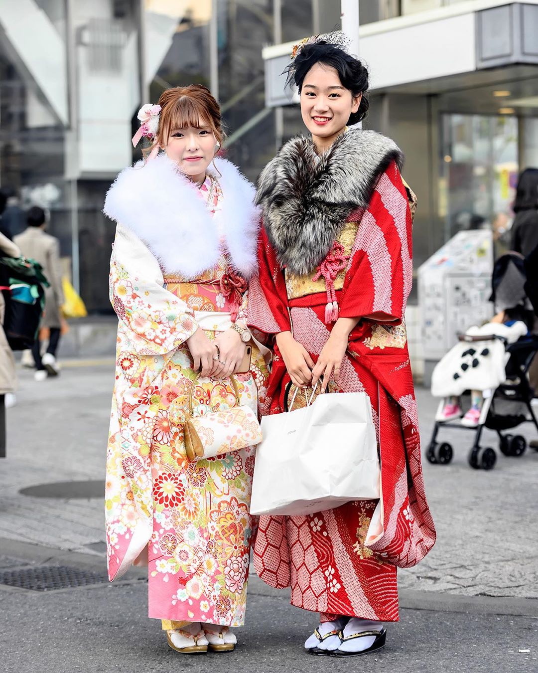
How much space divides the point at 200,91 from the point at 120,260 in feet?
2.17

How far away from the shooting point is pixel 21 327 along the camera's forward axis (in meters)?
6.32

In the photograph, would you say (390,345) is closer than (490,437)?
Yes

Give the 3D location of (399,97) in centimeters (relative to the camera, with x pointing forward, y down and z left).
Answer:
(1116, -240, -131)

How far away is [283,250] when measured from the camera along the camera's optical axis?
3.73 meters

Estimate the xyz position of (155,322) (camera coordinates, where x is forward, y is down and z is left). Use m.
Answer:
(3.67, -0.05, 0.38)

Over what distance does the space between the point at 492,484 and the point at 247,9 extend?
12238 mm

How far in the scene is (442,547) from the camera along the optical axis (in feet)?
17.2

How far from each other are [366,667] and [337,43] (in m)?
2.09

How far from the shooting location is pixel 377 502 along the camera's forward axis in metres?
3.63

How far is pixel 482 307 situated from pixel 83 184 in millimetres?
7692

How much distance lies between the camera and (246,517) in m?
3.84

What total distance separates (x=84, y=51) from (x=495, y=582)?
1327 cm

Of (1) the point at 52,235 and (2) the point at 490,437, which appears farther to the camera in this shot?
(1) the point at 52,235

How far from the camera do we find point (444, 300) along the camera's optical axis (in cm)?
1064

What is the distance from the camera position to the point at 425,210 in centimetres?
1147

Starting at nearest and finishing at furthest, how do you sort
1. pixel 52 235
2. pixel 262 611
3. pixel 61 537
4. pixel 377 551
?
1. pixel 377 551
2. pixel 262 611
3. pixel 61 537
4. pixel 52 235

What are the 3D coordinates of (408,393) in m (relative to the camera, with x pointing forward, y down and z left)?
(3.68, 0.19, -0.46)

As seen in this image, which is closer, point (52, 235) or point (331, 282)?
point (331, 282)

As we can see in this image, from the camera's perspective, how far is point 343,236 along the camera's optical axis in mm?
3684

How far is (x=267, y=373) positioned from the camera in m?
3.96

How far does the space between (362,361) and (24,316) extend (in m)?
3.16

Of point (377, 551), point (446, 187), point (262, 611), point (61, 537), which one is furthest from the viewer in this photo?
point (446, 187)
